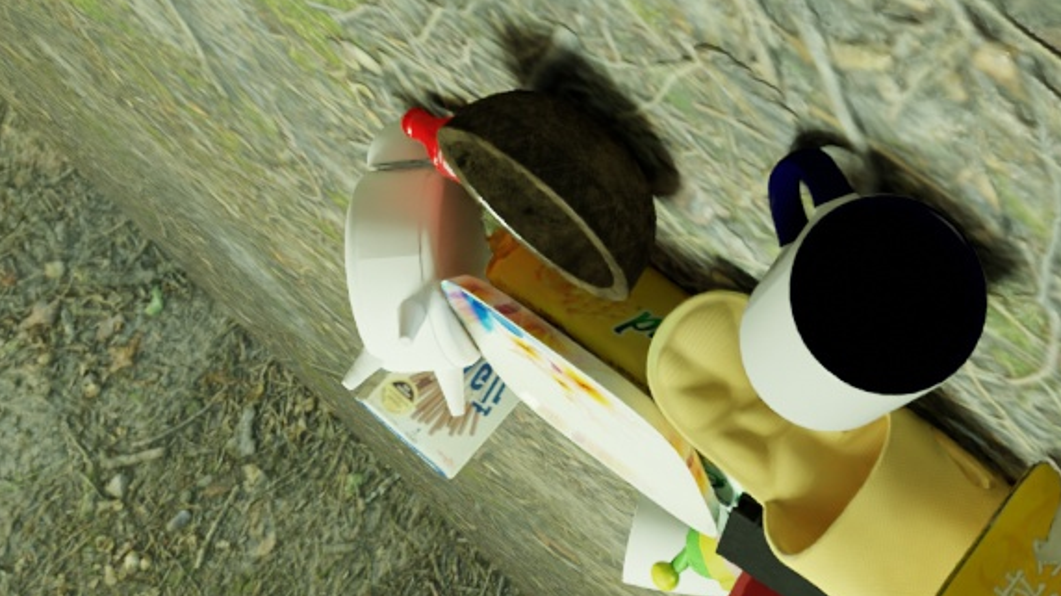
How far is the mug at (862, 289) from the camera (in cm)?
69.0
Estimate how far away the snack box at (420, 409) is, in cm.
114.2
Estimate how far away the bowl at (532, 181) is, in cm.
83.6
